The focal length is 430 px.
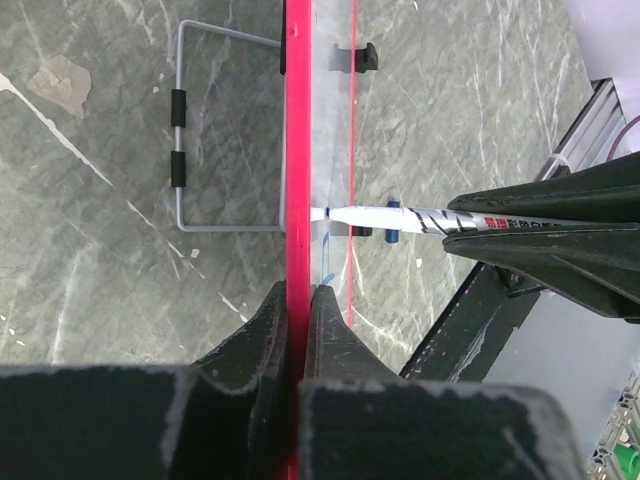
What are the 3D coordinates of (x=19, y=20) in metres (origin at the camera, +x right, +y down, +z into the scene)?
(-0.181, -0.132, 0.260)

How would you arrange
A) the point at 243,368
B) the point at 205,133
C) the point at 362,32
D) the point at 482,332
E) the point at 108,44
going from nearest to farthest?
1. the point at 243,368
2. the point at 108,44
3. the point at 205,133
4. the point at 362,32
5. the point at 482,332

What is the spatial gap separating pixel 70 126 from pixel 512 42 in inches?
19.65

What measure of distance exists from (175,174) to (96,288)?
95 millimetres

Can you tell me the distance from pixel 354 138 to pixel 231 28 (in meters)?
0.138

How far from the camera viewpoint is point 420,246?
0.466 metres

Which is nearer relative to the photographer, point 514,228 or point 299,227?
point 299,227

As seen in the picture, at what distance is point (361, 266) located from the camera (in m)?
0.423

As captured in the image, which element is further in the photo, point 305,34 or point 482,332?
point 482,332

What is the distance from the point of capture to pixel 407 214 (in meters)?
0.167

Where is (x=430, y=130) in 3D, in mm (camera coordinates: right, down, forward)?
(118, -117, 460)

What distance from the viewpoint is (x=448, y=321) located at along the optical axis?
1.641ft

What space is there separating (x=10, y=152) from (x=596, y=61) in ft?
2.518

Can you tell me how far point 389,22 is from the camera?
0.418 meters

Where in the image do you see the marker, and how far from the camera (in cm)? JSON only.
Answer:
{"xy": [382, 214], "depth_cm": 16.9}

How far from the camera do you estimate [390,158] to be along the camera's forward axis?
433mm

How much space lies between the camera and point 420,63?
0.444m

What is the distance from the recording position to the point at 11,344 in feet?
0.893
